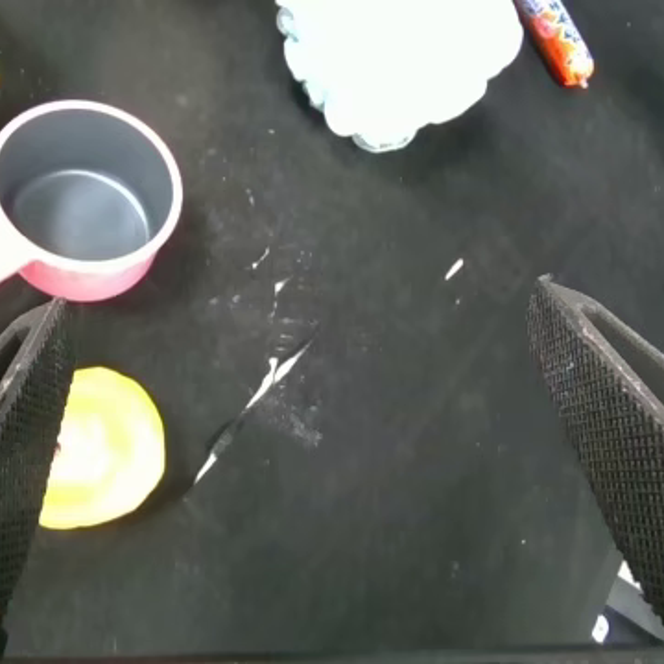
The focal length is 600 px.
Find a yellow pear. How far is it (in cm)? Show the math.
Pixel: (107, 449)
Opposite edges: (94, 524), (129, 377)
Span in pixels = √((129 - 94)² + (524 - 377)²) = 151 px
Physical span ≈ 6.2 cm
Depth = focal length · physical span / span in pixels = 600 · 6.2 / 151 = 24.6 cm
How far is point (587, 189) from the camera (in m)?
0.470
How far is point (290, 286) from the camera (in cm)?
35.5
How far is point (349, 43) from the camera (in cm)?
34.1
